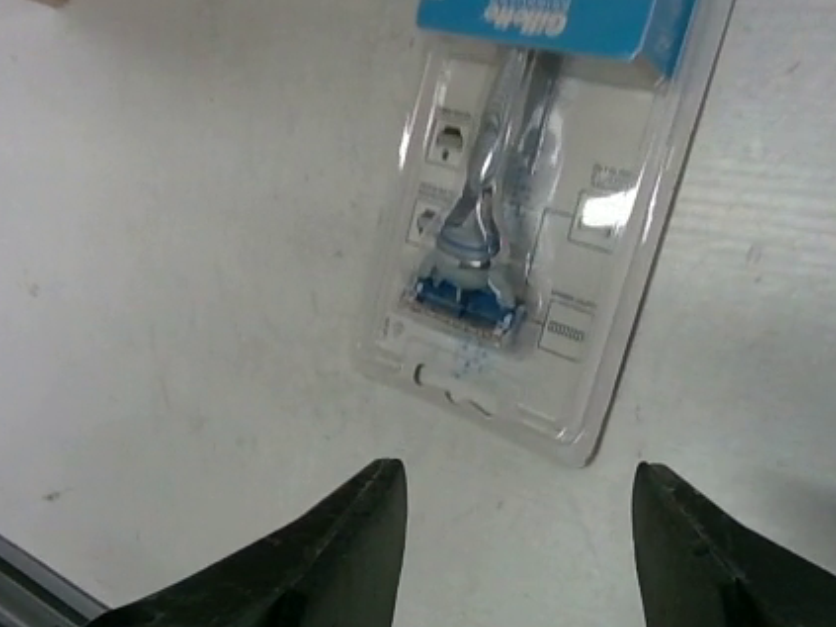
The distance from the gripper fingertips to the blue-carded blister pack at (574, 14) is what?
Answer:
13.6 cm.
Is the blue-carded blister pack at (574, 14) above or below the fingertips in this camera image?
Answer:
Above.
